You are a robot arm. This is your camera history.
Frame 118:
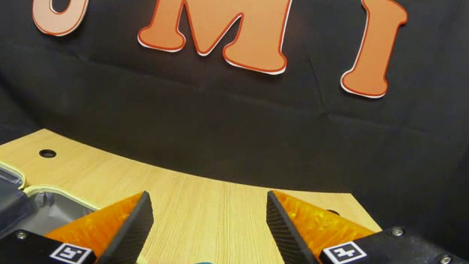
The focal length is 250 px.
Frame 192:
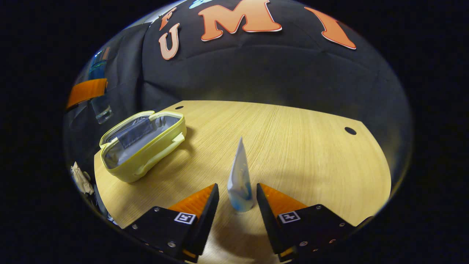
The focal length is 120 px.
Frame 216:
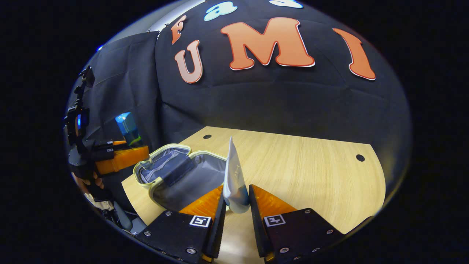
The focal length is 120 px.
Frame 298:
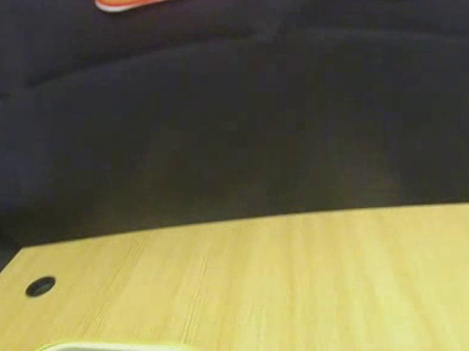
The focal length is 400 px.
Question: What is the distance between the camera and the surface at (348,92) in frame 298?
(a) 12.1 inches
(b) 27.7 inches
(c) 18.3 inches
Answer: (c)

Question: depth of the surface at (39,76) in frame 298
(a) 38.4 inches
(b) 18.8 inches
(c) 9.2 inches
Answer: (b)

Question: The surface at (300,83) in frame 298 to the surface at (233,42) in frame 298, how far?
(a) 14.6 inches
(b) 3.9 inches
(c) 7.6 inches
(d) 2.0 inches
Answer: (b)

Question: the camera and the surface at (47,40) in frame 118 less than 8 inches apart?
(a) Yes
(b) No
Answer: (b)

